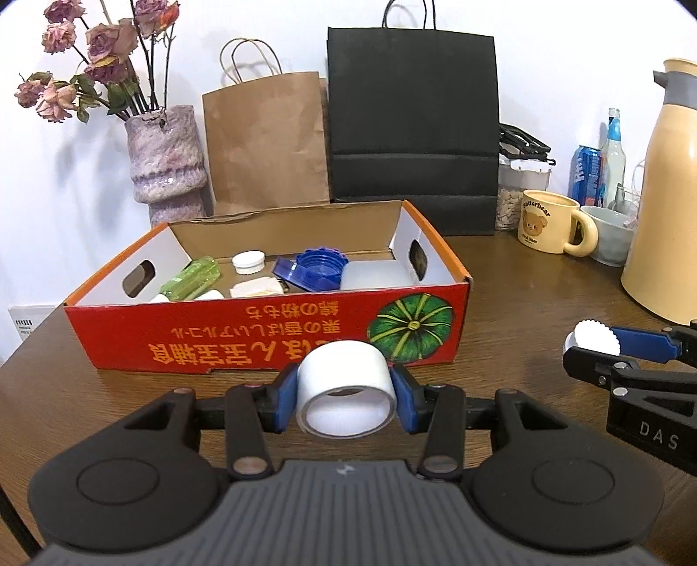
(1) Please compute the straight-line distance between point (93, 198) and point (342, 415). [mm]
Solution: 744 mm
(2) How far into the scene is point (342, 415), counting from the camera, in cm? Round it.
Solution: 14 cm
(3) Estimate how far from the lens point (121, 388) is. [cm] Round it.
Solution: 22 cm
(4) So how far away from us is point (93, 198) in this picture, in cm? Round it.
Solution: 55 cm
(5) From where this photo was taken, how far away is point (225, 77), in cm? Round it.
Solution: 46 cm
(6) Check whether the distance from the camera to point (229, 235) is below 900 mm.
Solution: yes
